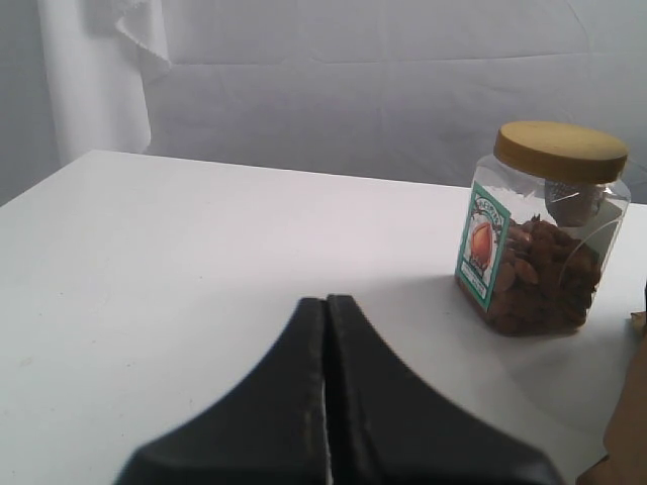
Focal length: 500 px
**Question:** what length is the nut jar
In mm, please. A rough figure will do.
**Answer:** 166 millimeters

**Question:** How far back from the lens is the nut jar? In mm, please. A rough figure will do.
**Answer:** 339 millimeters

